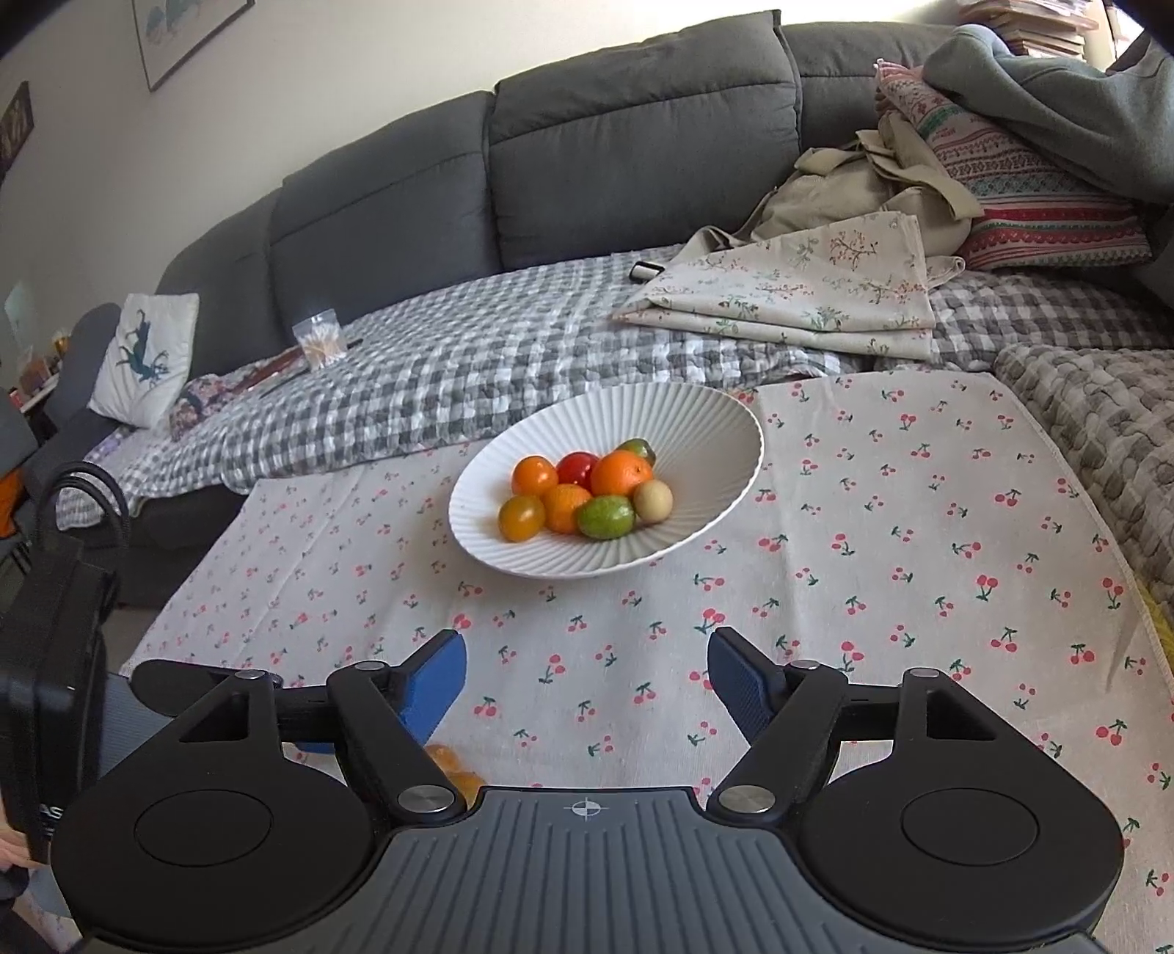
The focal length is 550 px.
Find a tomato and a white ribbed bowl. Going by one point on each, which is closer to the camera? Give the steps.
Tomato: at (523, 514), depth: about 34.0 cm
White ribbed bowl: at (706, 442), depth: about 37.7 cm
Compare the depths: 34.0 < 37.7
Answer: tomato
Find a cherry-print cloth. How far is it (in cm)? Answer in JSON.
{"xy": [910, 521], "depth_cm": 29.0}
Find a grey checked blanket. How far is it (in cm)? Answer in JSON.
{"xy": [458, 362], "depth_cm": 55.6}
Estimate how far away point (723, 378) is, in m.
0.45
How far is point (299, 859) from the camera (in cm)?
4.2
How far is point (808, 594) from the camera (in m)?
0.28
